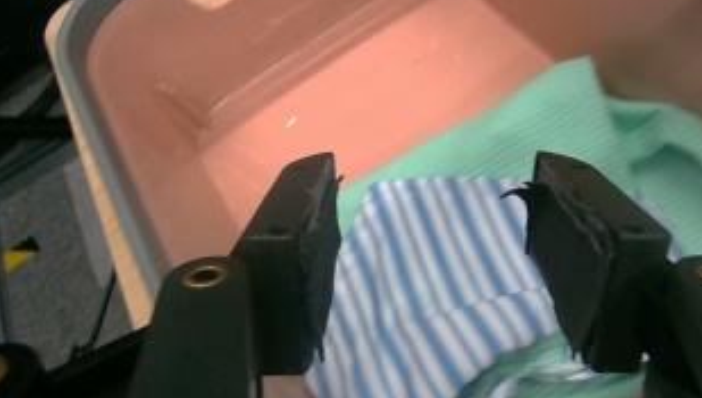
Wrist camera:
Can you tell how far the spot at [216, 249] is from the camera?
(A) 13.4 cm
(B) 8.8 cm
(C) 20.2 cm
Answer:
C
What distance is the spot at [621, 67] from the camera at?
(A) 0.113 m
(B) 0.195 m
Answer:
B
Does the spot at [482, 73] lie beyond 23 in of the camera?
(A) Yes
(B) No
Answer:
B
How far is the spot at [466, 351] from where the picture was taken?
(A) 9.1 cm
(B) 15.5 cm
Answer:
B
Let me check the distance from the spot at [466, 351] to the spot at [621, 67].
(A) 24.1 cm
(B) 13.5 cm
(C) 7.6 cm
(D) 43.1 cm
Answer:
B
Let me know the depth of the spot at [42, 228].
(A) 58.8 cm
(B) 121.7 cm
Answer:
B
